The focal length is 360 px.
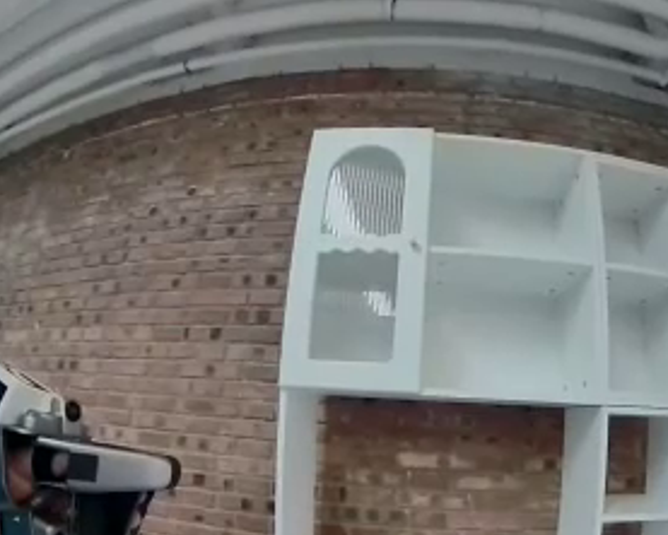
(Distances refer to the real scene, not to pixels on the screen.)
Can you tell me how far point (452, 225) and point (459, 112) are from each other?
54.6 centimetres

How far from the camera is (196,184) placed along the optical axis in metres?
1.479

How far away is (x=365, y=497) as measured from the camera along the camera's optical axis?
0.897 metres

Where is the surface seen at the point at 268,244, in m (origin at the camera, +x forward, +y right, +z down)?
(1.287, -0.215, -0.078)

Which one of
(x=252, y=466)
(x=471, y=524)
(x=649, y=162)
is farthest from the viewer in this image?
(x=649, y=162)

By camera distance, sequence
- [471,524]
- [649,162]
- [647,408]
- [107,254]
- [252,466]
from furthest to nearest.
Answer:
[107,254] → [649,162] → [252,466] → [471,524] → [647,408]

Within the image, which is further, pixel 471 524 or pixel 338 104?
pixel 338 104

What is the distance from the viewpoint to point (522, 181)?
3.248 ft

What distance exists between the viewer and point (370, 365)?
2.376ft

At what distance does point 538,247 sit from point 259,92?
1.275 m

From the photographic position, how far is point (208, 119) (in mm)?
1619

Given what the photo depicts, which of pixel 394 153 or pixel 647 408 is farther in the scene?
pixel 394 153

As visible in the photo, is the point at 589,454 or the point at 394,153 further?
the point at 394,153

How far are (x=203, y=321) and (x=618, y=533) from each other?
4.820ft

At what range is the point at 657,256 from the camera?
2.704 feet

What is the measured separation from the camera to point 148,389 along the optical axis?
1.203m

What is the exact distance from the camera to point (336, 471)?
94.7cm

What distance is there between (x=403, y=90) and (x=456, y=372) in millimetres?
1108

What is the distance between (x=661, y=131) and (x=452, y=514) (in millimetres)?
1677

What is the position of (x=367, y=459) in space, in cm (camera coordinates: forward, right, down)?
(93.9, 8.0, 53.6)

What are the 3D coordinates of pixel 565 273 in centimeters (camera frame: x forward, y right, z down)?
(78.5, 54.5, -1.6)

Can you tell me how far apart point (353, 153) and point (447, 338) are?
53.5 centimetres

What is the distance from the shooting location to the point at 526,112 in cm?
129.9
